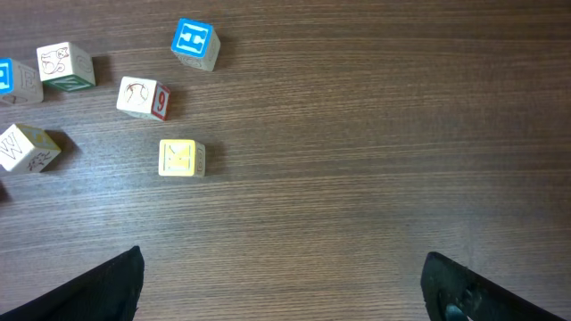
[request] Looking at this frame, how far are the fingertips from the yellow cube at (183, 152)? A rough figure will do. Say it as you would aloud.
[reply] seventeen centimetres
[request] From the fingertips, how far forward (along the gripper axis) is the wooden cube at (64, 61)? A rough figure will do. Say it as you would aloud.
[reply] nineteen centimetres
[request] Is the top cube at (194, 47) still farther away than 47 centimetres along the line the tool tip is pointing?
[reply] no
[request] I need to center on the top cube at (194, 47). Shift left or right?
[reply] left
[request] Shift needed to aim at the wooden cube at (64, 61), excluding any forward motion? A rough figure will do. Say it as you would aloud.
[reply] nineteen centimetres to the left, five centimetres up
